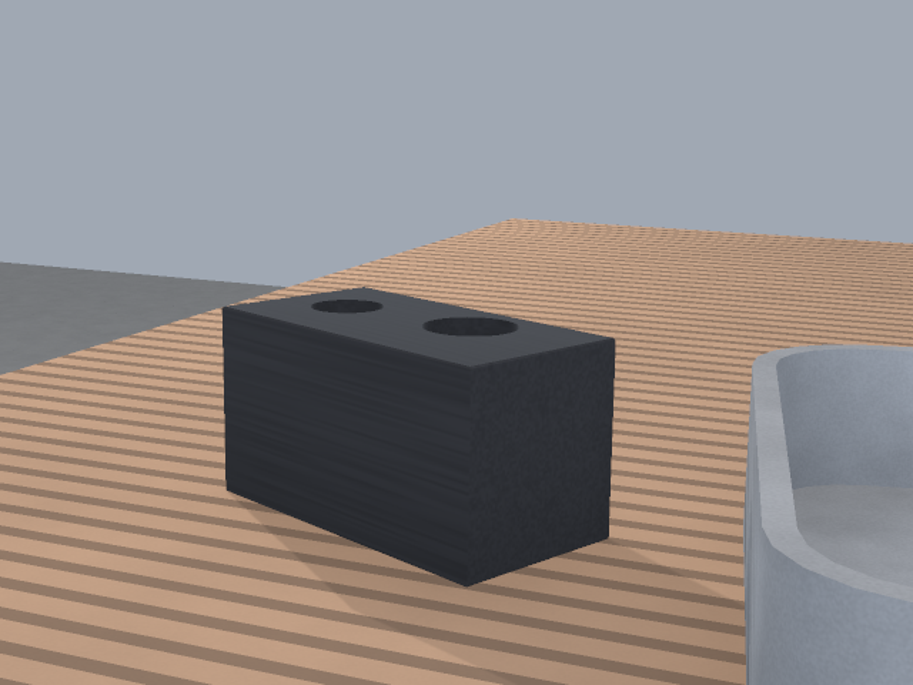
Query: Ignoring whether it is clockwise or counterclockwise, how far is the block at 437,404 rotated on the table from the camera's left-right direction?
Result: 47°.
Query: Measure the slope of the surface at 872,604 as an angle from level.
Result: 90°.
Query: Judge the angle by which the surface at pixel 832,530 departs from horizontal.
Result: 0°.
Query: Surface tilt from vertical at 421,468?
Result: 0°.
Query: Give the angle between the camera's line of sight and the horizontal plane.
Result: 12°.
